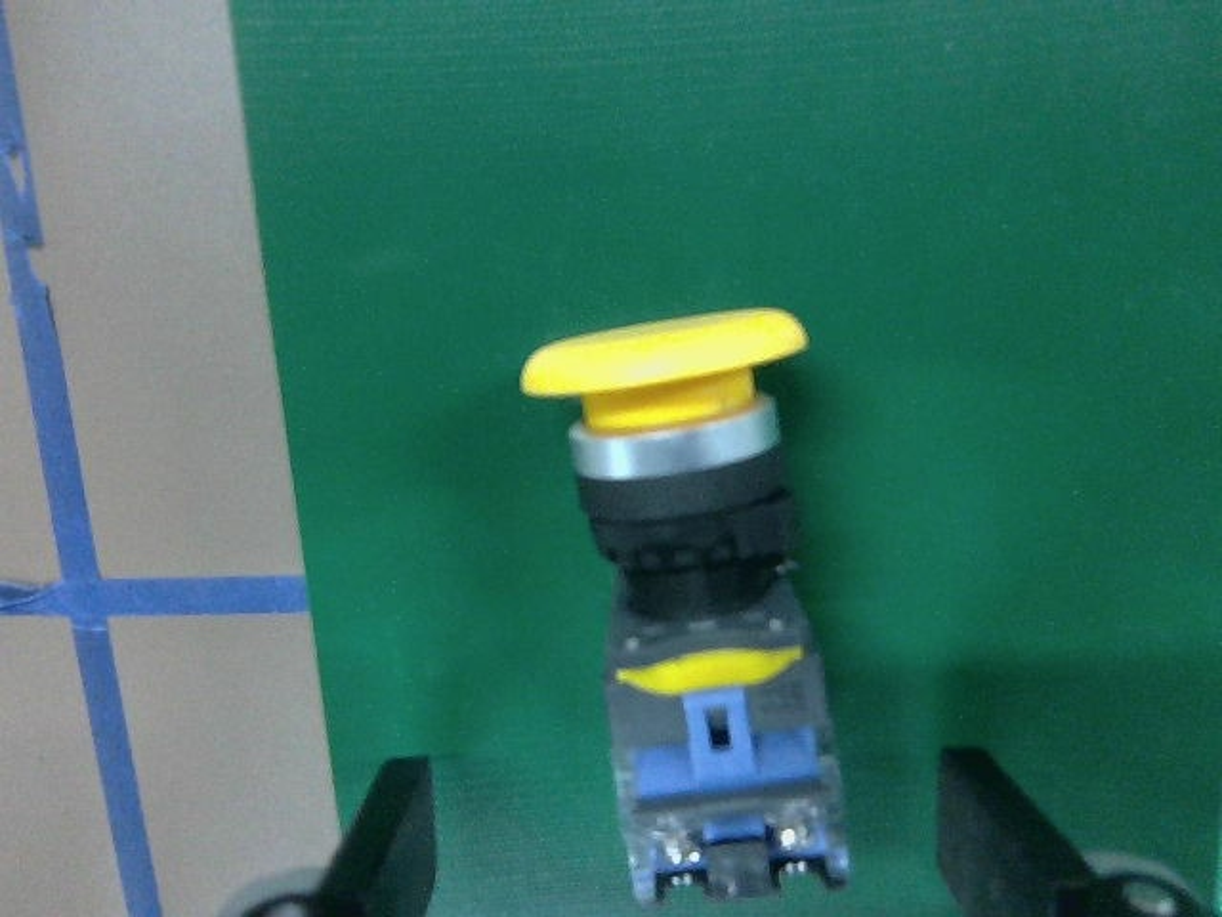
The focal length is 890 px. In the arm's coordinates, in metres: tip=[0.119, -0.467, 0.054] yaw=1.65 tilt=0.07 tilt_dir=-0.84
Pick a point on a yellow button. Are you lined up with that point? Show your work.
Yellow button: at (680, 371)
Spot straight below the gripper: (680, 778)
Gap right in the picture: about 0.001 m
Gap up in the picture: about 0.074 m
Picture right, in the arm's axes = (cos(yaw), sin(yaw)) = (cos(1.65), sin(1.65)) = (-0.079, 0.997)
Picture up, in the arm's axes = (-sin(yaw), cos(yaw)) = (-0.997, -0.079)
Move = gap right * picture right + gap up * picture up = 0.001 * (-0.079, 0.997) + 0.074 * (-0.997, -0.079) = (-0.074, -0.005) m
Target = tip + move = (0.119, -0.467) + (-0.074, -0.005) = (0.045, -0.472) m
Distance to move = sqrt((-0.074)^2 + (-0.005)^2) = 0.074 m
Lined up (within 0.02 m)? 0.074 >= 0.02, so no
